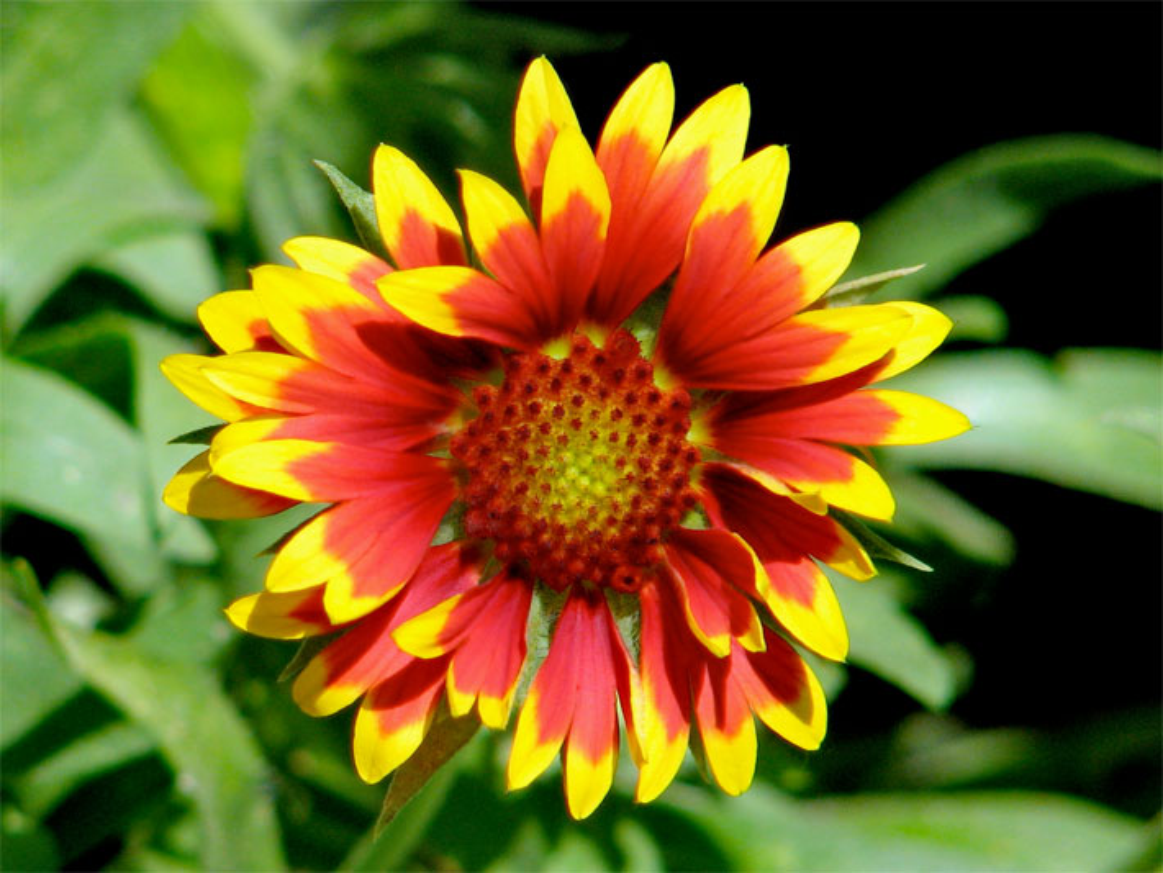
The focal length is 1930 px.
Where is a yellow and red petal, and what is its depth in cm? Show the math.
Position in the image: (791, 349)
Edge pixels: (674, 372), (909, 323)
Size in pixels = sqrt((909 - 674)**2 + (372 - 323)**2) = 240 px
Physical size ~ 2.1 cm
Distance = focal length * physical size / size in pixels = 1930 * 2.1 / 240 = 16.9 cm
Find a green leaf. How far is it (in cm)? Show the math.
Position in the image: (914, 831)
Edge pixels: (659, 801), (1140, 837)
Size in pixels = sqrt((1140 - 659)**2 + (837 - 801)**2) = 482 px
Physical size ~ 5.7 cm
Distance = focal length * physical size / size in pixels = 1930 * 5.7 / 482 = 22.8 cm
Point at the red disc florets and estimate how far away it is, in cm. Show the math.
Position in the image: (579, 465)
Edge pixels: (549, 583), (618, 331)
Size in pixels = sqrt((618 - 549)**2 + (583 - 331)**2) = 261 px
Physical size ~ 2.4 cm
Distance = focal length * physical size / size in pixels = 1930 * 2.4 / 261 = 17.7 cm
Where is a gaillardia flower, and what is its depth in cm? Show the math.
Position in the image: (562, 446)
Edge pixels: (235, 603), (929, 308)
Size in pixels = sqrt((929 - 235)**2 + (603 - 308)**2) = 754 px
Physical size ~ 6.5 cm
Distance = focal length * physical size / size in pixels = 1930 * 6.5 / 754 = 16.6 cm
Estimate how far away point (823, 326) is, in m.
0.163
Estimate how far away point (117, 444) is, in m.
0.208
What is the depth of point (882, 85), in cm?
24.2
